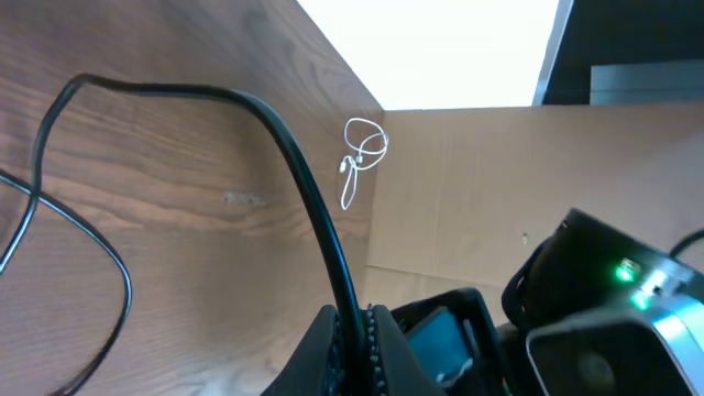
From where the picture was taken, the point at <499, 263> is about 81.2 cm away.
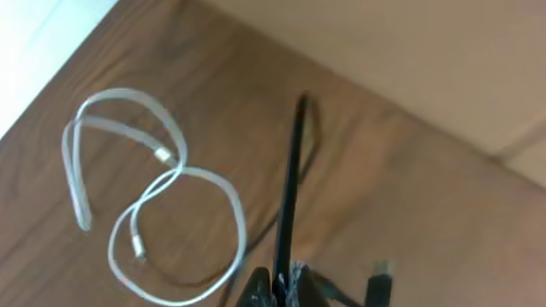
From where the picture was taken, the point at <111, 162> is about 38.0 cm away.
